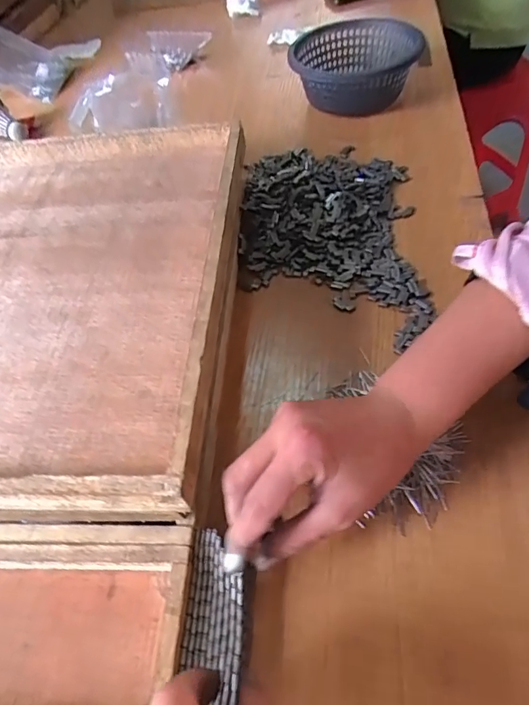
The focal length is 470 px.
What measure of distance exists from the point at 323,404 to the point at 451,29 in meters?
1.157

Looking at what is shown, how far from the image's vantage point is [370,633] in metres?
0.275

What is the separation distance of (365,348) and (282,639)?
22.6 cm

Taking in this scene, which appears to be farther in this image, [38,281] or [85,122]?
[85,122]

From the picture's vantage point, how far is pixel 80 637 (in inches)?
11.30

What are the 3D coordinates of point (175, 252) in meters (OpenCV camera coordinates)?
(-0.077, -0.086, 0.404)

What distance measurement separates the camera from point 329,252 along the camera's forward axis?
461mm

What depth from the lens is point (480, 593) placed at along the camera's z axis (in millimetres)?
281

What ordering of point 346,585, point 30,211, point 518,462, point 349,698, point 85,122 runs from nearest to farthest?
point 349,698 → point 346,585 → point 518,462 → point 30,211 → point 85,122

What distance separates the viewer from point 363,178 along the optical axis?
0.516m

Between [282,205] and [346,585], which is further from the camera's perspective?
[282,205]

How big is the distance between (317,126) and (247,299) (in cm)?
30.2

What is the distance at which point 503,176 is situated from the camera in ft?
5.146

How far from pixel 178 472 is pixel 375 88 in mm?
530

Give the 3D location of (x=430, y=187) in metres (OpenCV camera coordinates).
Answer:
(0.183, -0.182, 0.517)

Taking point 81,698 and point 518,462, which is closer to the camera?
point 81,698

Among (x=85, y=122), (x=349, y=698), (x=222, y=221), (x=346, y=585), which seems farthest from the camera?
(x=85, y=122)

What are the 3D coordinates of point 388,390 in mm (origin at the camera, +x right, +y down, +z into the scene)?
(74, 23, 282)

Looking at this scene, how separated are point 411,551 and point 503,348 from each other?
14.0cm

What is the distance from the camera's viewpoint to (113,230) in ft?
1.421

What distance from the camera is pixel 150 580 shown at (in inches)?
11.84

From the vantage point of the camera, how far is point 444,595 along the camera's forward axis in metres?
0.283

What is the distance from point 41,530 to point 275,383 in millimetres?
199
